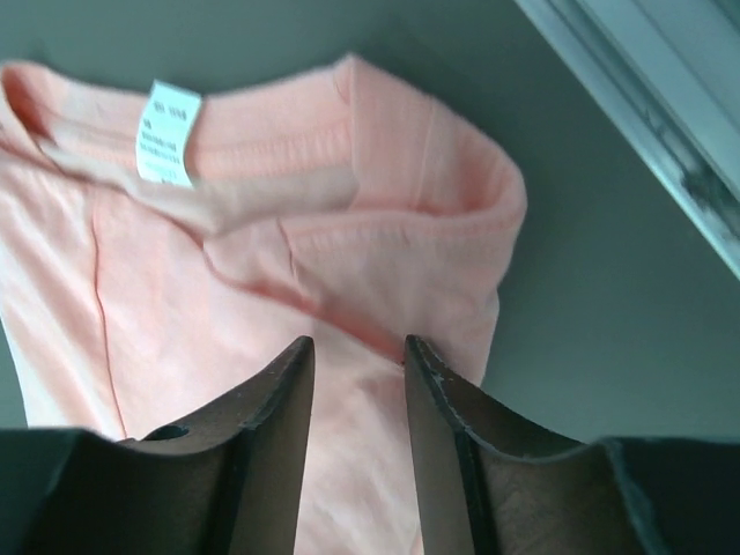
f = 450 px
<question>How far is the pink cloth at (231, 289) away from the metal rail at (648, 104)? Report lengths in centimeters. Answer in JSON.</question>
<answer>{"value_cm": 14}</answer>
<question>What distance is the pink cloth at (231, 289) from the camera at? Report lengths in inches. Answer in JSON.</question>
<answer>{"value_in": 7}</answer>
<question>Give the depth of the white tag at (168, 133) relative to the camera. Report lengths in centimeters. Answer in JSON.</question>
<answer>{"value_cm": 16}</answer>
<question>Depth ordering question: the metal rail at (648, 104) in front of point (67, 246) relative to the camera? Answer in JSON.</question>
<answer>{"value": true}</answer>
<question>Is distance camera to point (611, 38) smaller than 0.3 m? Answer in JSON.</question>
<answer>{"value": true}</answer>
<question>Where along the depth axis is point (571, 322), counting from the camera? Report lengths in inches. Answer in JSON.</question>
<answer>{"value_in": 5}</answer>
